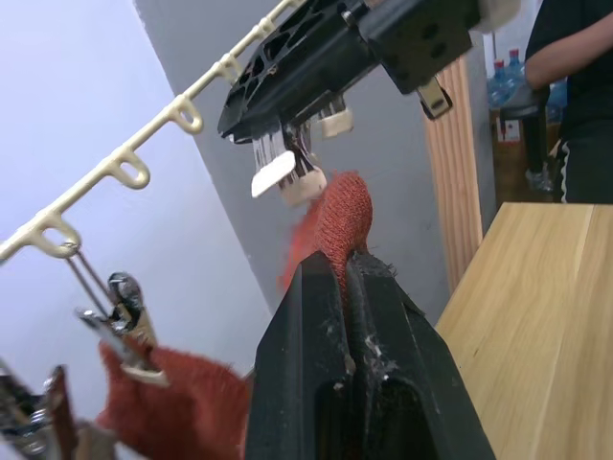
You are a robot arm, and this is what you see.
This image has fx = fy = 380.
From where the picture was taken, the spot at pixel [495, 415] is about 25.6 cm away.
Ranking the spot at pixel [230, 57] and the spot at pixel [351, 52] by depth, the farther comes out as the spot at pixel [230, 57].
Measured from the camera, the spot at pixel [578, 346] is 28.2 cm away.
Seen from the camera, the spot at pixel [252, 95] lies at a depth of 14.1 cm.
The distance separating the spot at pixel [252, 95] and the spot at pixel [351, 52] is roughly 4.0 cm.
